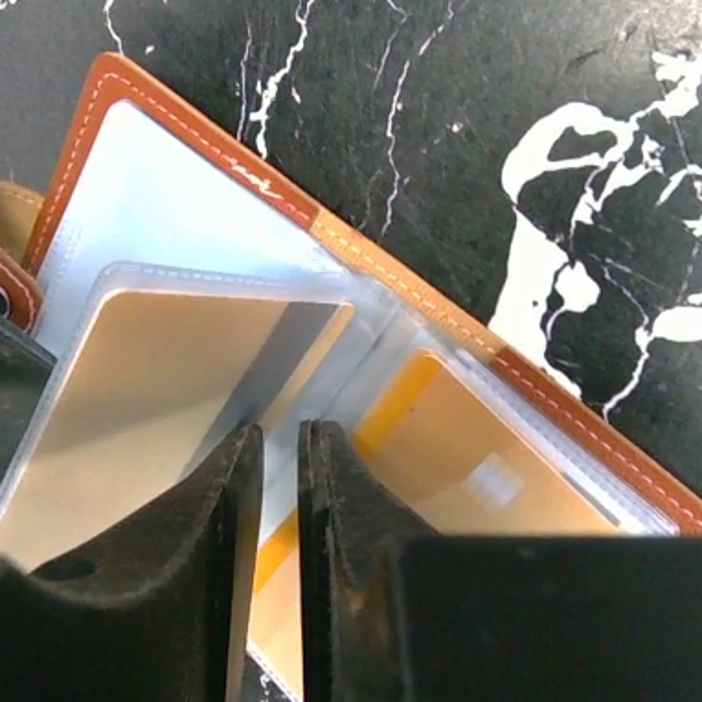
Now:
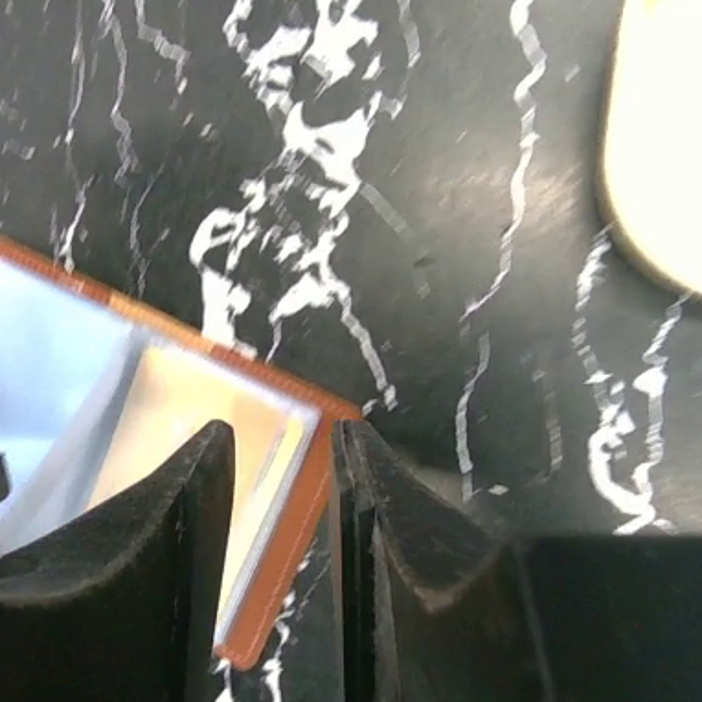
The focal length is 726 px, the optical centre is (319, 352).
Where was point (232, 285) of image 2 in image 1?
[571, 258]
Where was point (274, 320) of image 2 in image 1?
[644, 343]
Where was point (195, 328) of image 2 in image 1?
[473, 315]
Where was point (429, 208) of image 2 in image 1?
out of view
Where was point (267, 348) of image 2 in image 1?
[611, 388]
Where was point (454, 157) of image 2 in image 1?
out of view
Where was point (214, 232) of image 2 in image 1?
[562, 144]
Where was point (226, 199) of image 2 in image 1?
[608, 83]
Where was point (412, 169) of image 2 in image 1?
out of view
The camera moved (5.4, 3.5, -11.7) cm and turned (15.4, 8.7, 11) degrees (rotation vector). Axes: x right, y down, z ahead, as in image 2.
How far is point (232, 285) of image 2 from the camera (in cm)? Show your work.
In image 1: (571, 258)
Lens distortion: small
Without the rotation = (571, 258) rotated by (-15.4, -8.7, -11) degrees = (449, 419)
Shift in x = 449 - 232 = 217 px
Pixels from centre = 449 - 319 = 130 px
Depth = (focal length · move right - pixels from centre · move ahead) / shift = (726 · 5.4 - 130 · (-11.7)) / 217 = (3920.4 - (-1521)) / 217 = 5441.4 / 217 = 25.1 cm
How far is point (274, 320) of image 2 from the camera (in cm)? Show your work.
In image 1: (644, 343)
Lens distortion: small
Without the rotation = (644, 343) rotated by (-15.4, -8.7, -11) degrees = (536, 486)
Shift in x = 536 - 274 = 262 px
Pixels from centre = 536 - 319 = 217 px
Depth = (focal length · move right - pixels from centre · move ahead) / shift = (726 · 5.4 - 217 · (-11.7)) / 262 = (3920.4 - (-2538.9)) / 262 = 6459.3 / 262 = 24.7 cm
